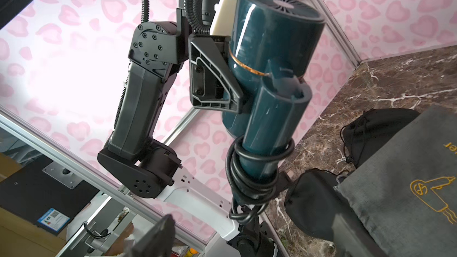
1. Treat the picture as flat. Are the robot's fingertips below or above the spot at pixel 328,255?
above
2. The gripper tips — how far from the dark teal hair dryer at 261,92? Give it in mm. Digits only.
67
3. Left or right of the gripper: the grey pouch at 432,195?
right
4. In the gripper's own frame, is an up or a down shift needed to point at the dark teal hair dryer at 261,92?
up
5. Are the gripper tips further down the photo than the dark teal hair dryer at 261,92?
yes
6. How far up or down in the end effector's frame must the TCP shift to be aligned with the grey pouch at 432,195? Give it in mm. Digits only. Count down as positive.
158
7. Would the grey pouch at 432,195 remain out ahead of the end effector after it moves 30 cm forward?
no
